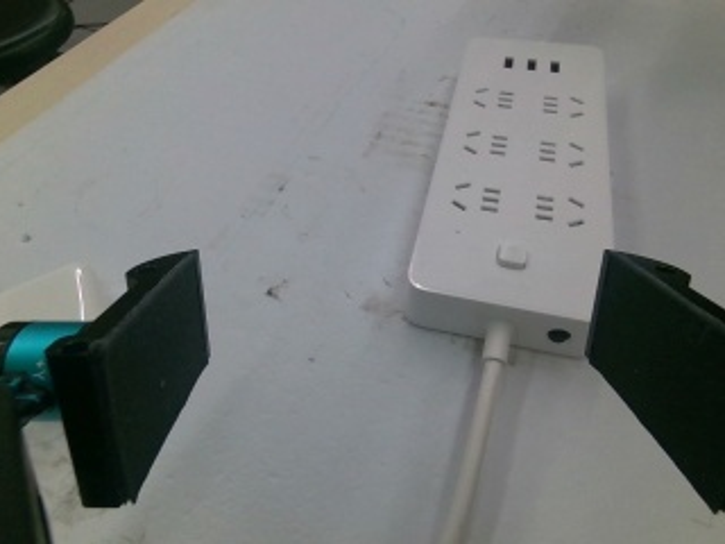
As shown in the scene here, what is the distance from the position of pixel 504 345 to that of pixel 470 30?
11.68 inches

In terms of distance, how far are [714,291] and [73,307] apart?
30.5cm

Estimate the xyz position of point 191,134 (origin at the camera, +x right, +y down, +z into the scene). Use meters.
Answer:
(-0.116, -0.093, 0.330)

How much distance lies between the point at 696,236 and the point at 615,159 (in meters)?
0.067

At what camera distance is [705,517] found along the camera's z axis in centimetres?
17.8

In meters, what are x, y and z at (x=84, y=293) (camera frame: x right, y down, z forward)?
(-0.135, 0.011, 0.236)

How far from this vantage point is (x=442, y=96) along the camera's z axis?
13.56 inches

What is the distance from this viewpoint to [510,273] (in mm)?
212

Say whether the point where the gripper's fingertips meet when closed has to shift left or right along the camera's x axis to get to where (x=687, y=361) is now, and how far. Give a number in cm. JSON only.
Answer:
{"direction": "right", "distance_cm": 4.5}

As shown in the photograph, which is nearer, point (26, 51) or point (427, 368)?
point (427, 368)

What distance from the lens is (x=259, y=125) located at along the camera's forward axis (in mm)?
334

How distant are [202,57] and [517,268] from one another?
0.314m

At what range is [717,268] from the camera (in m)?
0.245

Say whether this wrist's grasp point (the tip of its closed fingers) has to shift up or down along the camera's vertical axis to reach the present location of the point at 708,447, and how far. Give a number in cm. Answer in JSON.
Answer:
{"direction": "down", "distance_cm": 1.9}

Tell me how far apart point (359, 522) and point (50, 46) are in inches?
46.39

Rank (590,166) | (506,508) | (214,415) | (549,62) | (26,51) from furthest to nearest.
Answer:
(26,51) > (549,62) > (590,166) > (214,415) > (506,508)

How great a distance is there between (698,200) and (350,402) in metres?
0.223

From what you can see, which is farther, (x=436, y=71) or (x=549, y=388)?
(x=436, y=71)

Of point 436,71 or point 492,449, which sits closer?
point 492,449

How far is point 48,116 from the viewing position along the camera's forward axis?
353mm

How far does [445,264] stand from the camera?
8.50 inches

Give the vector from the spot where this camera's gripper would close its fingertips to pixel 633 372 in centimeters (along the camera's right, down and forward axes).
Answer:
(4.4, 1.2, -2.0)

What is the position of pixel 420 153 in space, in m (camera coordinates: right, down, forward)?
(0.036, -0.074, 0.309)

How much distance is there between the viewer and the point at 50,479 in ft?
0.634

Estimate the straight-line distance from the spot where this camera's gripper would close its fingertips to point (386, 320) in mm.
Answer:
122

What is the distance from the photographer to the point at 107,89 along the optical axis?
1.216 ft

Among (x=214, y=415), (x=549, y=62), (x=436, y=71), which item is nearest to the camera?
(x=214, y=415)
